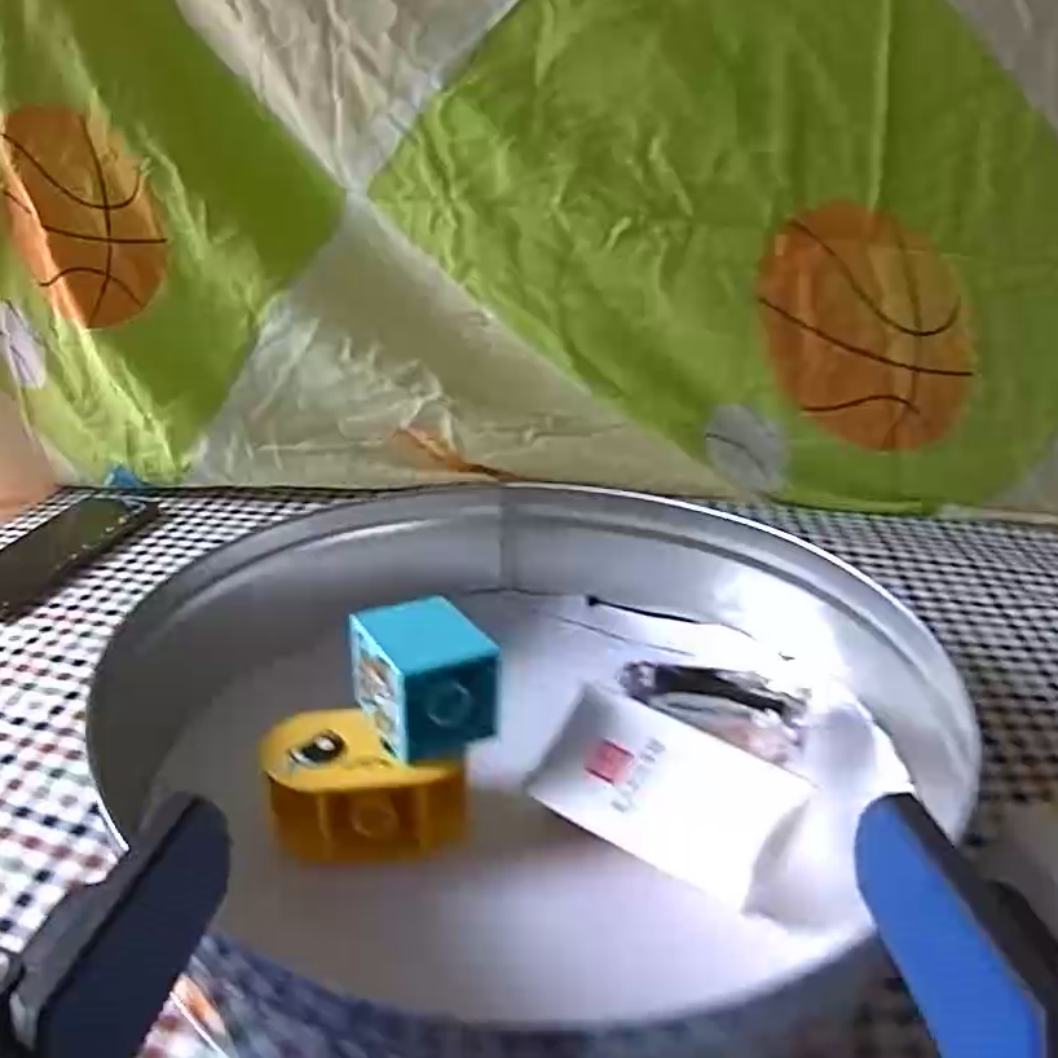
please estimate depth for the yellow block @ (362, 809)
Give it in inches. It's about 8.5 inches away.
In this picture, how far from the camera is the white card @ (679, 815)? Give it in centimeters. 20.7 centimeters.
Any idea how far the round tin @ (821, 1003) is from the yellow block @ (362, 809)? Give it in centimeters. Straight line: 13.6 centimeters.
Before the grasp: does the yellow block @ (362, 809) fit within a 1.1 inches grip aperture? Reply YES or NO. NO.
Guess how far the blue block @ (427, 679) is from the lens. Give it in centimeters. Roughly 21.5 centimeters from the viewpoint.
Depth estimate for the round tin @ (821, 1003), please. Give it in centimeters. 13.3 centimeters from the camera.
